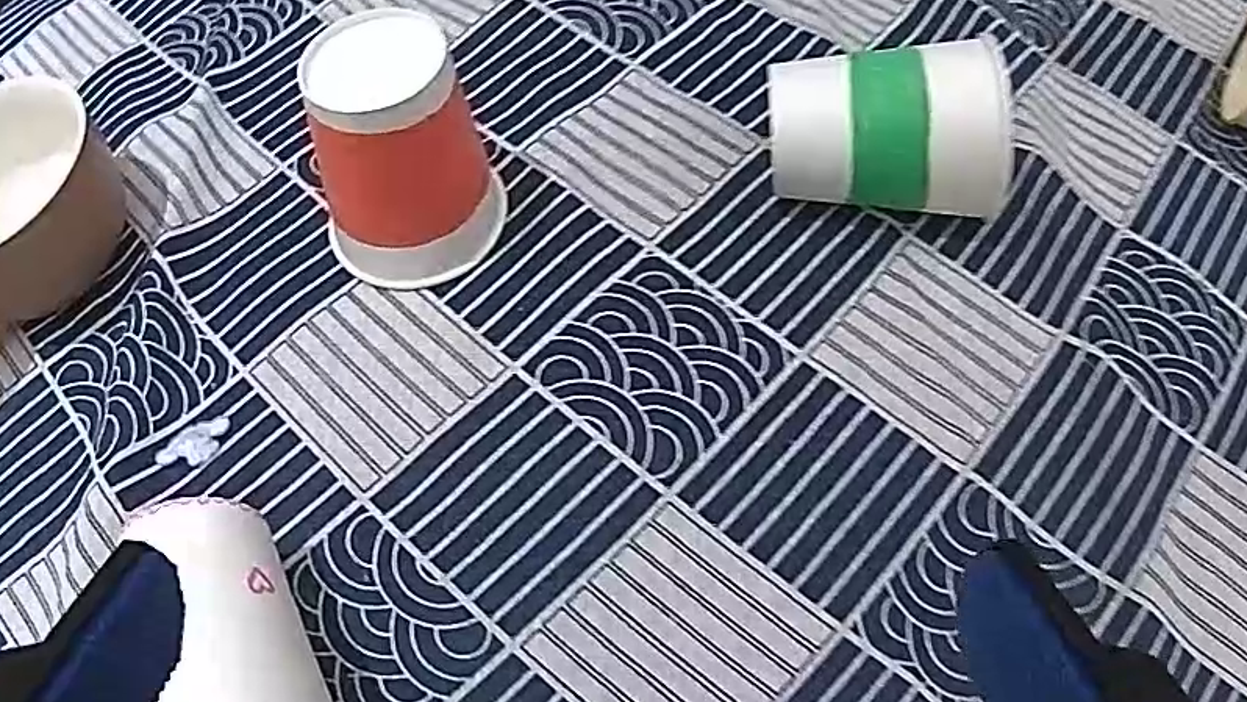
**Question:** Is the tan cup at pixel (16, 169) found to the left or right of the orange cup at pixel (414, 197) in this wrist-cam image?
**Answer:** left

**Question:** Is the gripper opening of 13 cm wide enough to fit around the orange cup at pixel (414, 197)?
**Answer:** Yes.

